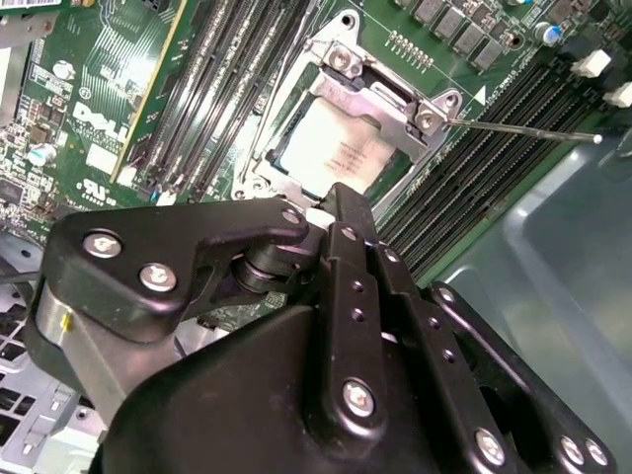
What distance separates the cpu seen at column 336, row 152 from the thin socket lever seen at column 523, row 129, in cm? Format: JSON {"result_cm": 7.8}
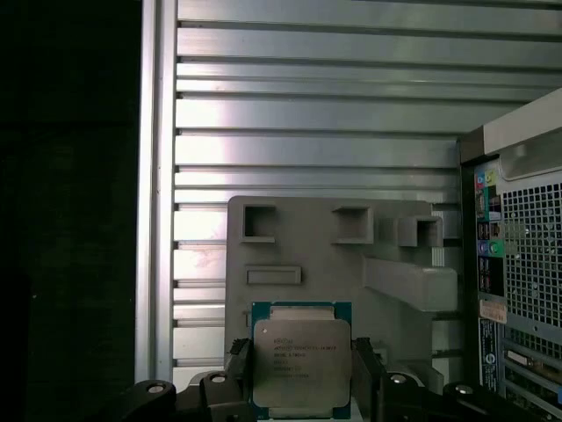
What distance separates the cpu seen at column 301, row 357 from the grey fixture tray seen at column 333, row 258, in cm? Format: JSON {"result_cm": 21.9}
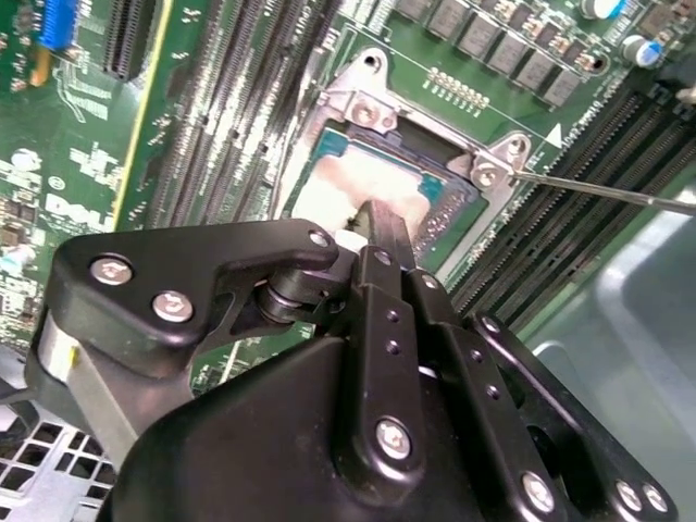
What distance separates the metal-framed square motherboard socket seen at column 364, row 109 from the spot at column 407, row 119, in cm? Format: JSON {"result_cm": 1.5}
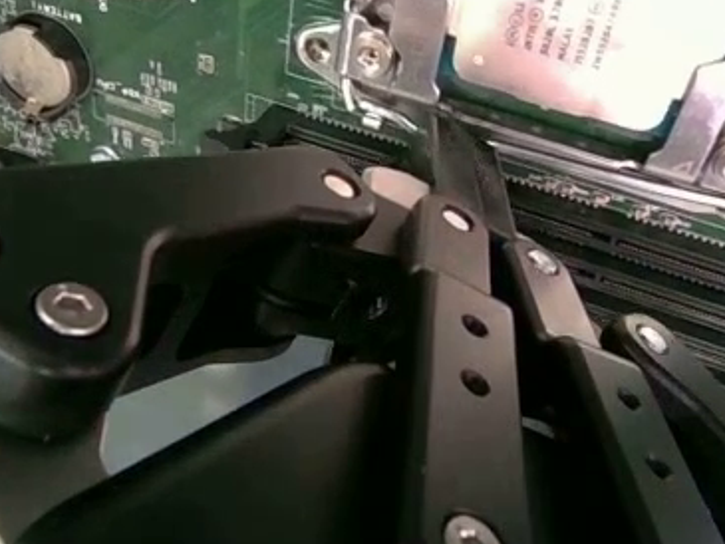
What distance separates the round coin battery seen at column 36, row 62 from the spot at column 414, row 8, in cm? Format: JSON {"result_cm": 9.2}
